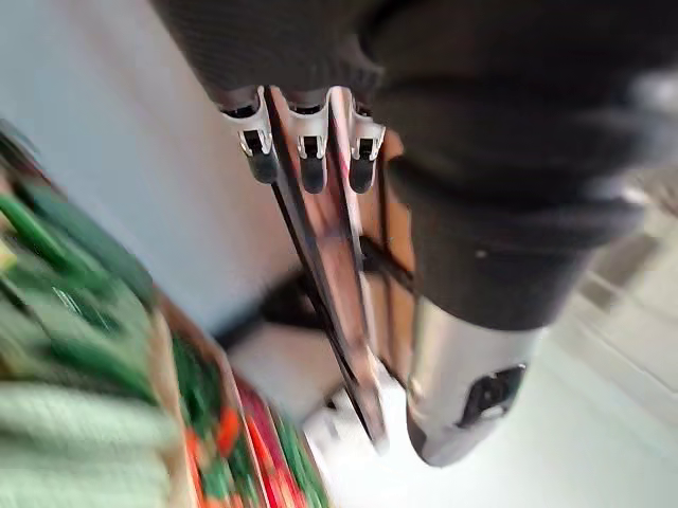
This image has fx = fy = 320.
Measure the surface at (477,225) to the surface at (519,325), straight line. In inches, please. I'd say 1.1 in.
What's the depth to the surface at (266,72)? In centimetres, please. The depth is 7.7 cm.
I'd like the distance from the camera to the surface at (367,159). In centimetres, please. The depth is 18.3 cm.
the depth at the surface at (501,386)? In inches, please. Approximately 3.2 in.
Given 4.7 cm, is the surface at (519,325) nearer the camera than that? No
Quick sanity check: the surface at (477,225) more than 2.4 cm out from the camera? Yes
